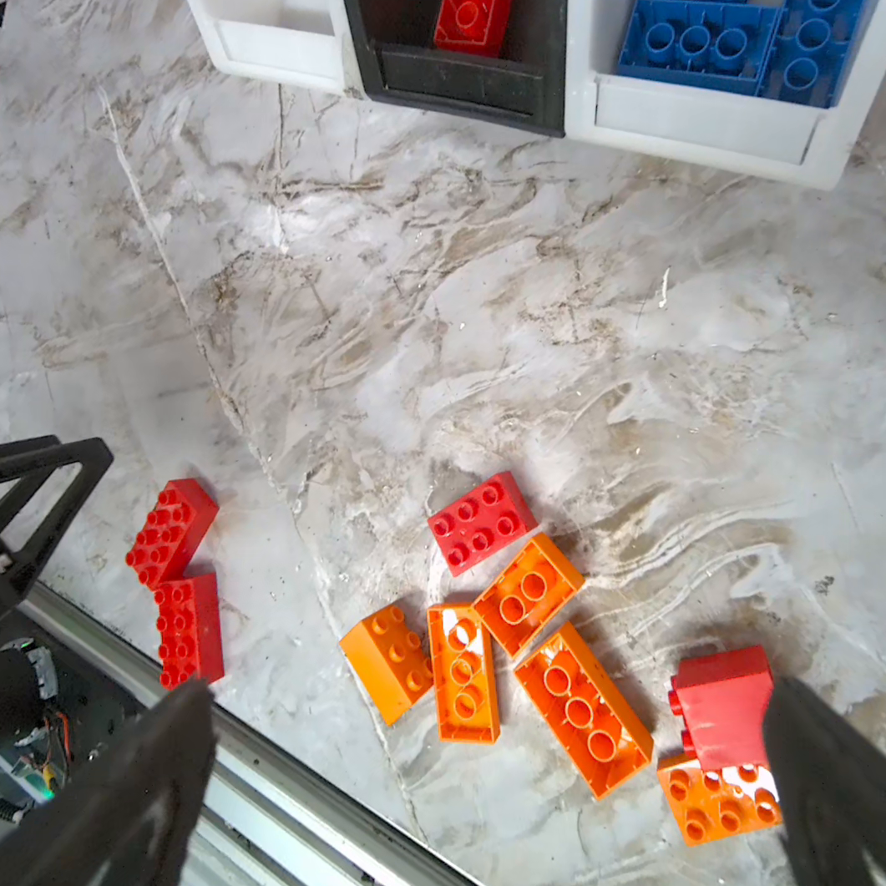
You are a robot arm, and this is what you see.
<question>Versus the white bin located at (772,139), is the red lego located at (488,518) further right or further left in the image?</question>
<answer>Left</answer>
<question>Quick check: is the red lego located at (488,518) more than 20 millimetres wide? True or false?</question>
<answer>True</answer>
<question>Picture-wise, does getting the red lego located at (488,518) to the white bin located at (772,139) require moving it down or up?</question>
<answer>Up</answer>
